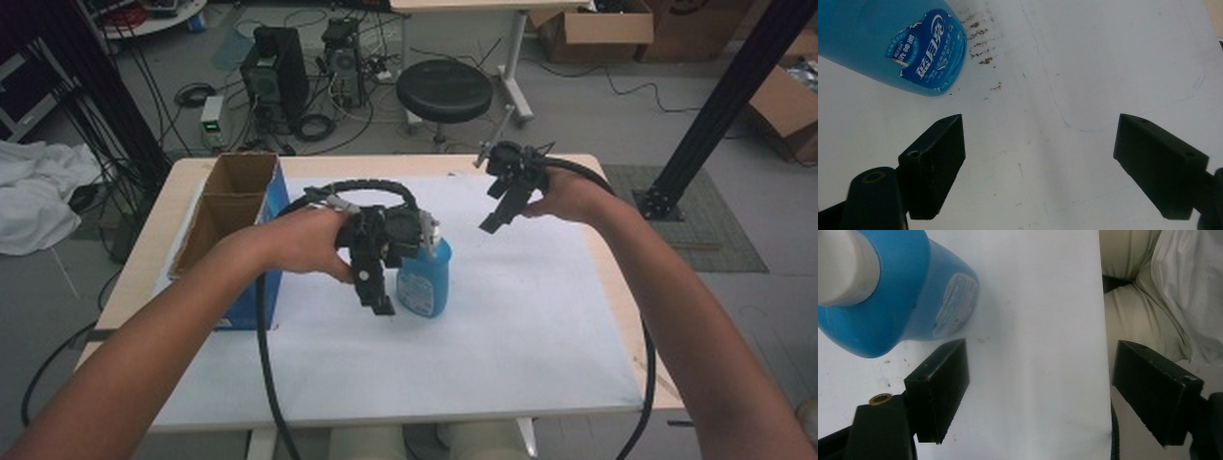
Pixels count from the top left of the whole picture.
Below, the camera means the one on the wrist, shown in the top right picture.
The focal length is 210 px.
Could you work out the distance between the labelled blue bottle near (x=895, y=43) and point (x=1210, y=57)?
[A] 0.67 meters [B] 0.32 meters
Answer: [B]
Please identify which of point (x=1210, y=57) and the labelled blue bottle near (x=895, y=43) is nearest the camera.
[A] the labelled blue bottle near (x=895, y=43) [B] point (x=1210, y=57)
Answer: [A]
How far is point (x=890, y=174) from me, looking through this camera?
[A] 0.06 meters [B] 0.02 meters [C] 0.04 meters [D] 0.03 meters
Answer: [A]
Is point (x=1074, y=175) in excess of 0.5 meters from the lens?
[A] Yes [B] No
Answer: [B]
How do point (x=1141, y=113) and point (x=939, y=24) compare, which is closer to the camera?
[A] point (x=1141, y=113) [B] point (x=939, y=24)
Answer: [B]
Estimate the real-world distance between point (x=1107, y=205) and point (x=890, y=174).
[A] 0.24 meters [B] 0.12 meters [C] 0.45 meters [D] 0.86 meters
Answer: [A]
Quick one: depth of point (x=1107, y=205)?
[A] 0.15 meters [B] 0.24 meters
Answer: [B]
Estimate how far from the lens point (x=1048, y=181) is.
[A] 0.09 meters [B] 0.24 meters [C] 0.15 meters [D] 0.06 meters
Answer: [B]
